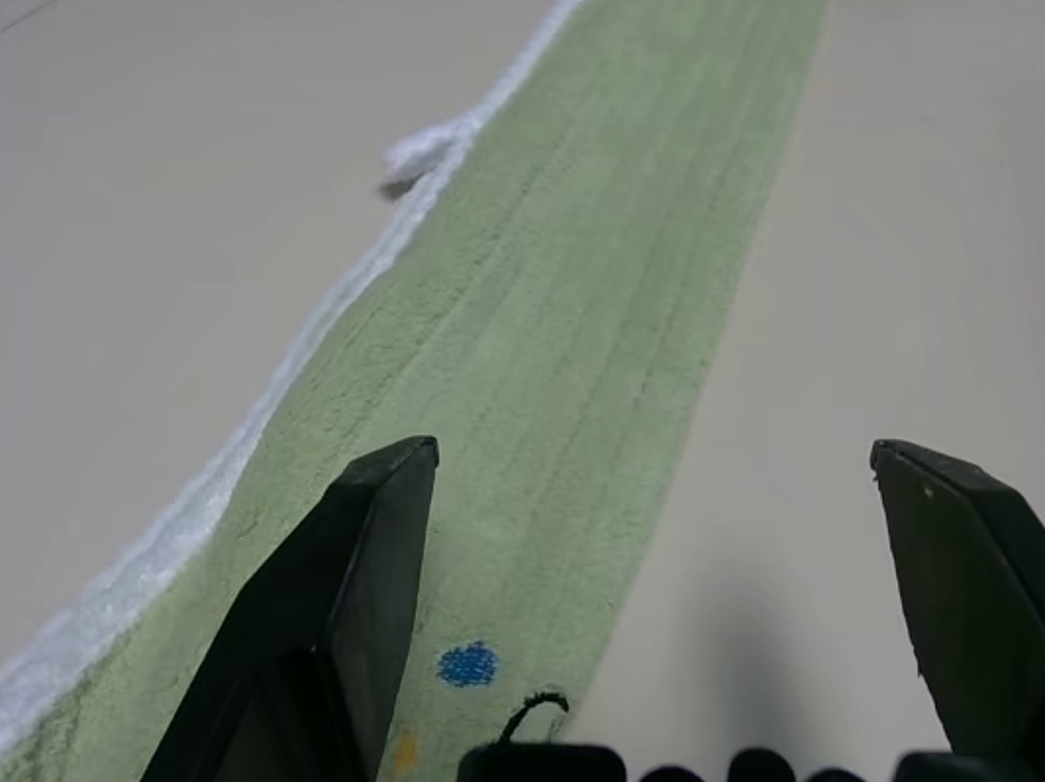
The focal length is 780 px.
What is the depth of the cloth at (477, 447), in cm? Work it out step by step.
Physical span: about 10.8 cm
Endpoints: (329, 331), (635, 570)
Apparent span = sqrt((635 - 329)^2 + (570 - 331)^2) = 388 px
Distance from the camera = focal length * physical span / apparent span = 780 * 10.8 / 388 = 21.7 cm
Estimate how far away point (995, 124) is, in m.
0.295
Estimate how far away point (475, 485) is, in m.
0.193
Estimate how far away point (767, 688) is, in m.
0.173
